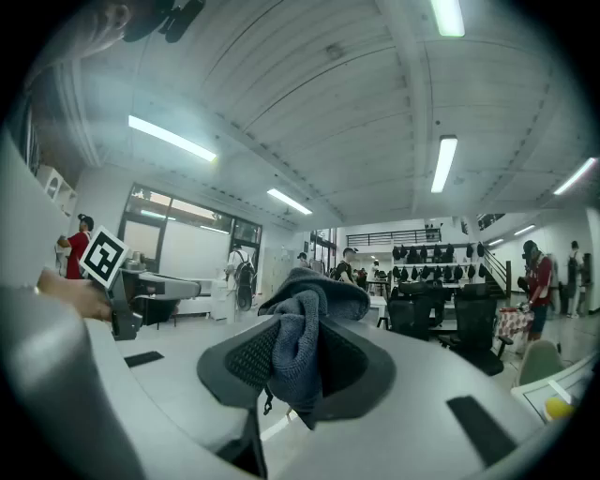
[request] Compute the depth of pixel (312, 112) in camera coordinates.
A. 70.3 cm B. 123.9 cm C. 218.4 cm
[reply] B
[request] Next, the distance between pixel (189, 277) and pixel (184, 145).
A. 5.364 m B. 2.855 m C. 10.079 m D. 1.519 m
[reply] B
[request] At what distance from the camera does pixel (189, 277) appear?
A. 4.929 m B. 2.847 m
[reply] B
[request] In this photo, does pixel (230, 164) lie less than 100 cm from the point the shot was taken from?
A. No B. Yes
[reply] A
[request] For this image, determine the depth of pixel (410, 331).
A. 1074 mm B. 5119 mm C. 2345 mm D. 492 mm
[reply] A
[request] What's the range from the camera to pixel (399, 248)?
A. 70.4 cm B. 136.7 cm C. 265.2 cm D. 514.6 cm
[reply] C
